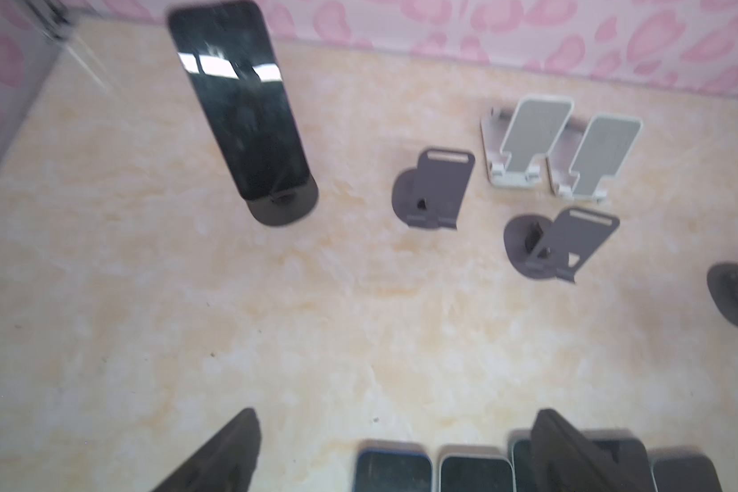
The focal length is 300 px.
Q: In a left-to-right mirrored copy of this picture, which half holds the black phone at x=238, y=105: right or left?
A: right
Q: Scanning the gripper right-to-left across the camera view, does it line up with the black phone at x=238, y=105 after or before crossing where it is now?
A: after
